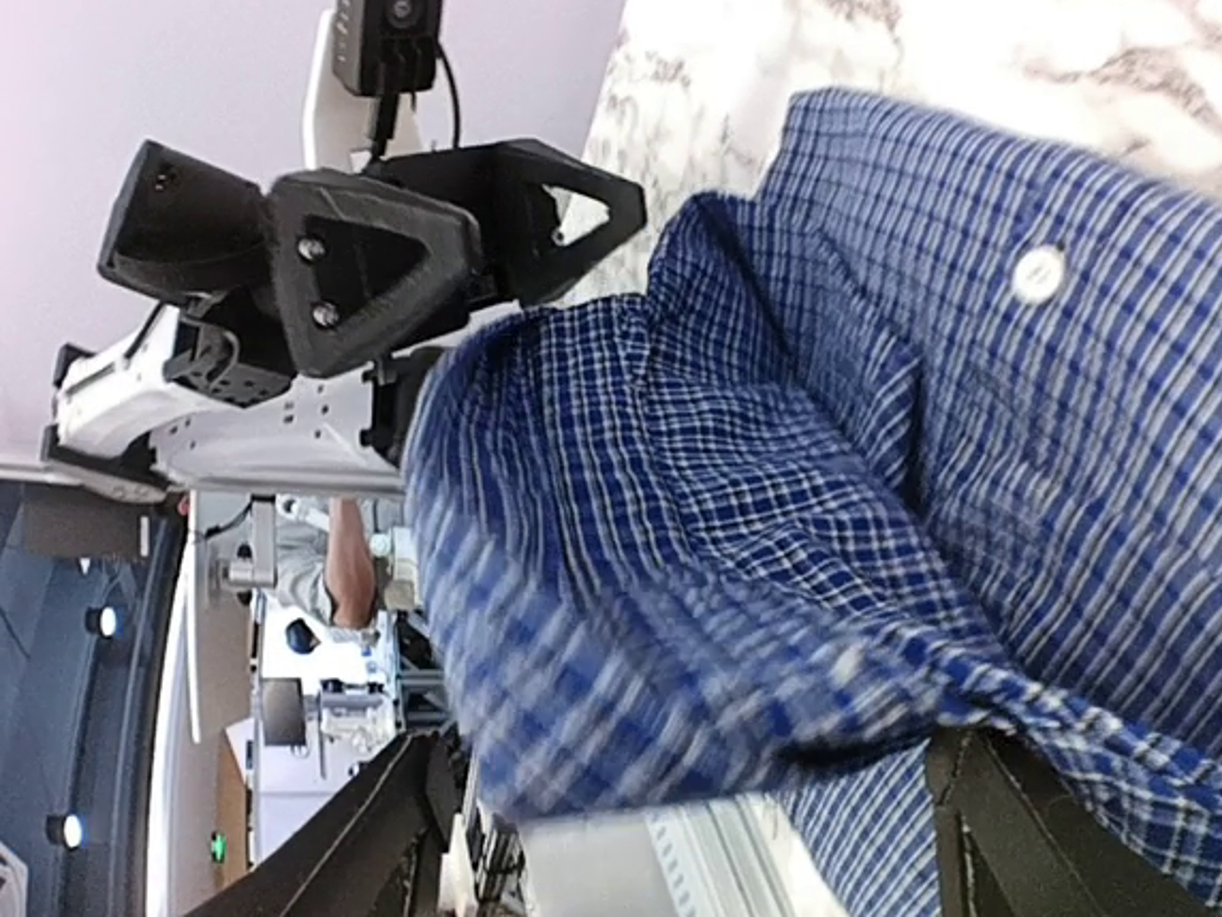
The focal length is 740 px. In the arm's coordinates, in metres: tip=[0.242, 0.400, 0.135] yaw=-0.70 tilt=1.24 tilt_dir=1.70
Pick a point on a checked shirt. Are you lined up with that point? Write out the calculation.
Checked shirt: pixel (962, 447)
Spot straight below the gripper: (802, 751)
Gap right in the image ≈ -0.027 m, ignoring height (the point only appears right of the landing spot because of the viewpoint)
Gap up in the image ≈ 0.056 m
Image right, in the arm's axes = (cos(yaw), sin(yaw)) = (cos(-0.70), sin(-0.70)) = (0.765, -0.644)
Image up, in the arm's axes = (-sin(yaw), cos(yaw)) = (0.644, 0.765)
Move = gap right × image right + gap up × image up = -0.027 × (0.765, -0.644) + 0.056 × (0.644, 0.765) = (0.015, 0.060) m
Target = tip + move = (0.242, 0.400) + (0.015, 0.060) = (0.257, 0.460) m
Distance to move = √(0.015² + 0.060²) = 0.062 m
Lined up (within 0.02 m)? 0.062 ≥ 0.02, so no
